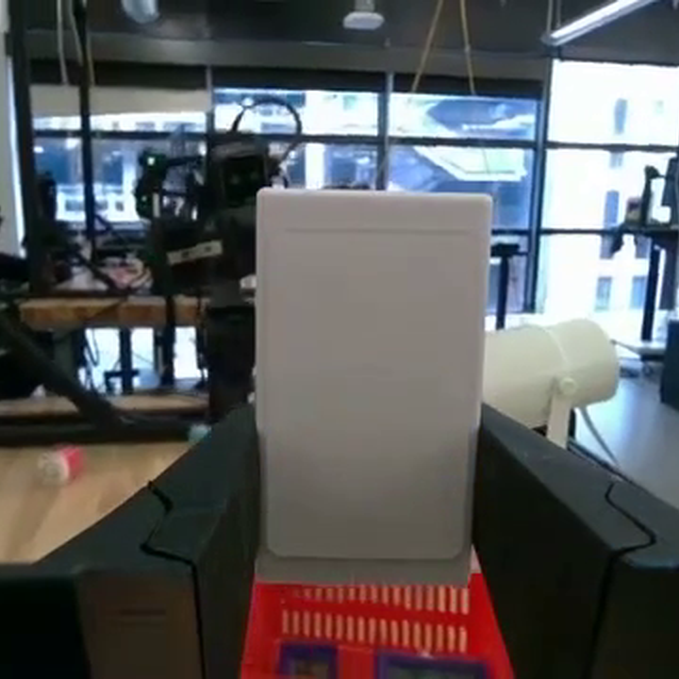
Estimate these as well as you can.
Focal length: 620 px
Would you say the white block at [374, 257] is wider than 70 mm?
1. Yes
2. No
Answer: 2.
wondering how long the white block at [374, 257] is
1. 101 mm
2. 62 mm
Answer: 2.
